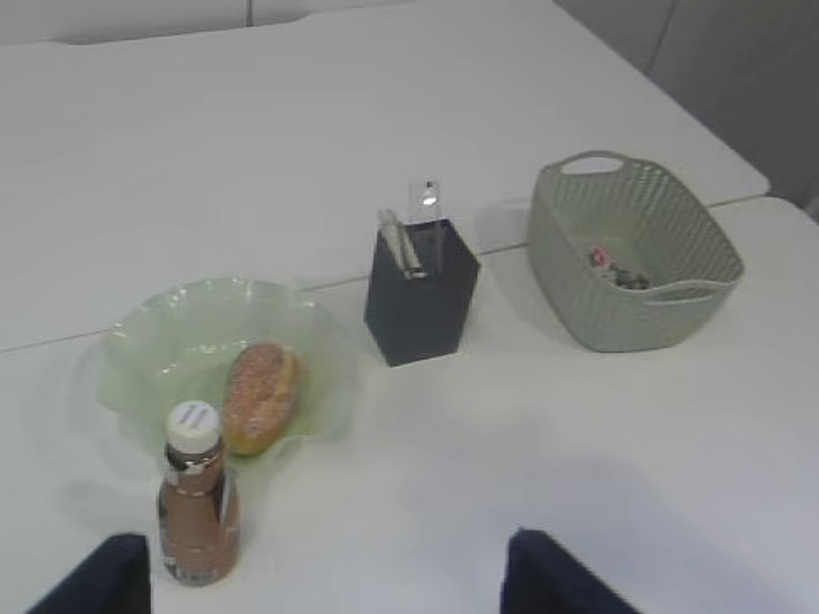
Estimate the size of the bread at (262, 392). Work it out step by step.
True size ≈ 9.6 cm
Opposite edges: (252, 455), (270, 343)
Apparent size = sqrt((270 - 252)^2 + (455 - 343)^2) = 113 px
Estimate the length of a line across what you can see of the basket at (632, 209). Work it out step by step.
True size ≈ 18.4 cm
Opposite edges: (550, 298), (694, 198)
Apparent size = sqrt((694 - 550)^2 + (298 - 198)^2) = 175 px
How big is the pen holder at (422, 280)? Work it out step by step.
True size ≈ 13.0 cm
Opposite edges: (409, 361), (433, 221)
Apparent size = sqrt((433 - 409)^2 + (361 - 221)^2) = 142 px
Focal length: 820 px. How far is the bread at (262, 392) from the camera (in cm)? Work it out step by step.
Distance from the camera = focal length * true size / apparent size = 820 * 9.6 / 113 = 69.7 cm
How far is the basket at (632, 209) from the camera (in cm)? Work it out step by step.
Distance from the camera = focal length * true size / apparent size = 820 * 18.4 / 175 = 86.2 cm
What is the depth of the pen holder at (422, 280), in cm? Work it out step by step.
Distance from the camera = focal length * true size / apparent size = 820 * 13.0 / 142 = 75.1 cm
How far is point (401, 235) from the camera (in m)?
0.72
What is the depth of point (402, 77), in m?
1.14
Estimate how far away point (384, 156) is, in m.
1.01
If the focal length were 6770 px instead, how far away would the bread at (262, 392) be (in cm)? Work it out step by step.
Distance from the camera = focal length * true size / apparent size = 6770 * 9.6 / 113 = 575.2 cm
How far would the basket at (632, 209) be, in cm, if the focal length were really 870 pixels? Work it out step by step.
Distance from the camera = focal length * true size / apparent size = 870 * 18.4 / 175 = 91.5 cm
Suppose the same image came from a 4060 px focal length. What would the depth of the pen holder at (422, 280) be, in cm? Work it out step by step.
Distance from the camera = focal length * true size / apparent size = 4060 * 13.0 / 142 = 371.7 cm
